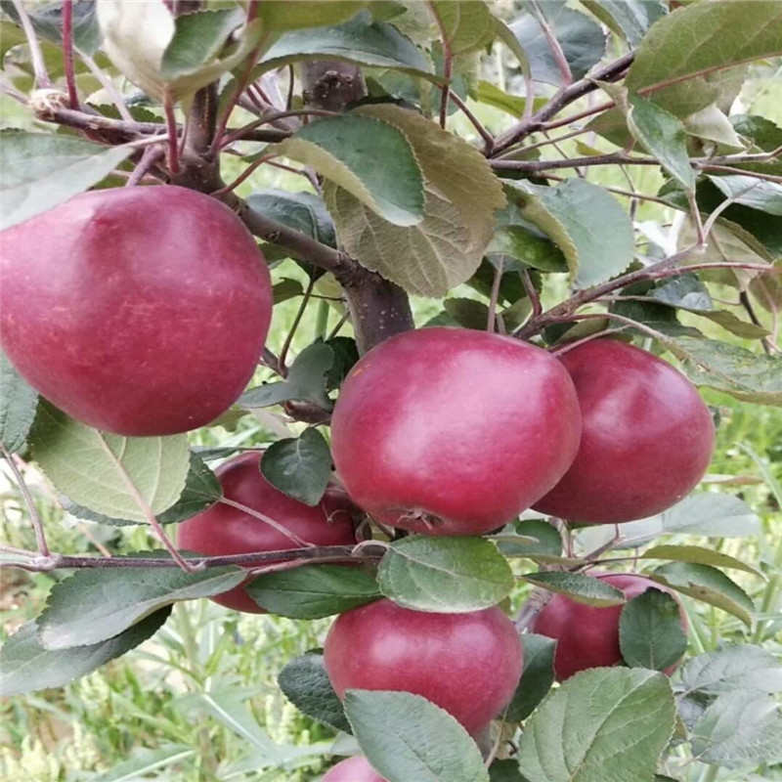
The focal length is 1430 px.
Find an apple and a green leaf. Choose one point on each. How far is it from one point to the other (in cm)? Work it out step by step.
Apple: pixel (453, 429), depth ≈ 43.5 cm
Green leaf: pixel (121, 600), depth ≈ 47.6 cm
Gap in the image plane ≈ 12.3 cm
Depth gap = 47.6 - 43.5 = 4.1 cm
Total distance = √(gap in the image plane² + depth gap²) = √(12.3² + 4.1²) = 13.0 cm
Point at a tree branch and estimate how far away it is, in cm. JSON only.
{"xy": [562, 102], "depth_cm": 47.6}
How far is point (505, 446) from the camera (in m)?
0.43
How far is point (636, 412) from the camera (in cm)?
48.1
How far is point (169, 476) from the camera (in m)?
0.47
